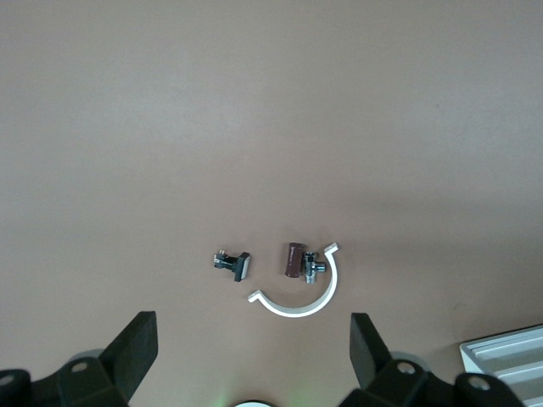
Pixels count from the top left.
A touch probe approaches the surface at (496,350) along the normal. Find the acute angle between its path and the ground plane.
56°.

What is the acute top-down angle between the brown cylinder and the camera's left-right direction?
82°.

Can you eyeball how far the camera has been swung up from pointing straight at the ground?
10°.

